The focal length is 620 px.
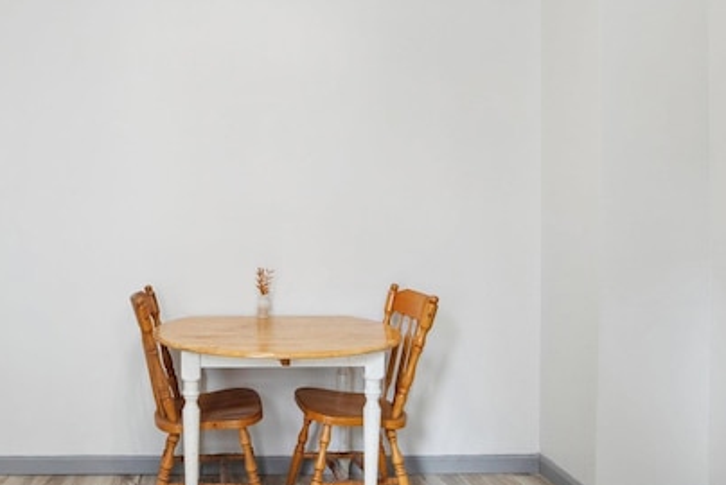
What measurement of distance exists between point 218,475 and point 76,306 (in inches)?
39.3

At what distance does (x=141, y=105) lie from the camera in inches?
109

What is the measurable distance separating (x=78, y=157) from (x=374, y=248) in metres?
1.41

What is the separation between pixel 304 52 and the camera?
2840mm

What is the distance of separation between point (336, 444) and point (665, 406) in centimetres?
138

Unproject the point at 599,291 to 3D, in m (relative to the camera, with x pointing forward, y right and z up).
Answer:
(2.46, 0.92, -0.20)

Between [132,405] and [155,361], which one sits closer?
[155,361]

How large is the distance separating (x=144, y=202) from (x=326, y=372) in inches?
44.8

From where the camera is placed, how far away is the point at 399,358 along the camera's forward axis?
8.18ft

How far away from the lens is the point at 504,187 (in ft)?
9.56

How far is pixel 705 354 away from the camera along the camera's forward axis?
2.50m

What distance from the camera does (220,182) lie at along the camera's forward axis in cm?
279

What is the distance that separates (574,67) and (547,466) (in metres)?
1.74

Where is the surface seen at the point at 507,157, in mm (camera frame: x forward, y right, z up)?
(2920, 663, 392)

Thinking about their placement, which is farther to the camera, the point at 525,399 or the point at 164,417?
the point at 525,399

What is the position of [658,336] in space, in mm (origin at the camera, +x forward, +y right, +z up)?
(2482, 1152, -373)

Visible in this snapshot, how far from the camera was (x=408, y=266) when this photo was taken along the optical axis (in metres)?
2.86

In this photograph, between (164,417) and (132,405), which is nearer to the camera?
(164,417)

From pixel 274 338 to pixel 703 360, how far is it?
1.69 metres

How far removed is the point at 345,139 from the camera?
2.85 m

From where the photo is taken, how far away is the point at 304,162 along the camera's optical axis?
111 inches
